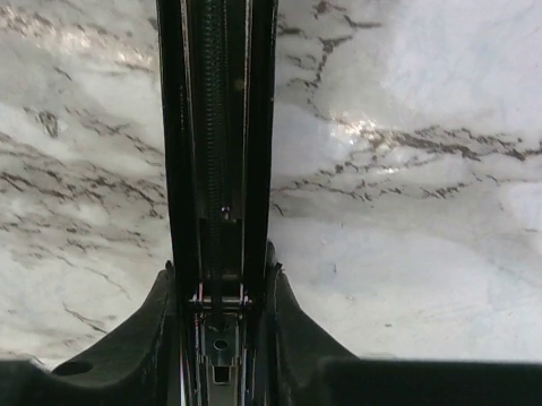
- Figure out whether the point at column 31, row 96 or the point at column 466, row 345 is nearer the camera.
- It's the point at column 31, row 96.
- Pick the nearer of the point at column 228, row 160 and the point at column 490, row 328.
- The point at column 228, row 160 is nearer.
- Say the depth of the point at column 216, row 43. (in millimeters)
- I'd say 92 mm.
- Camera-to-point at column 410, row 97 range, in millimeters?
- Somewhere near 118 mm.
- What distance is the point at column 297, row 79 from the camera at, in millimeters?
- Looks like 115 mm.
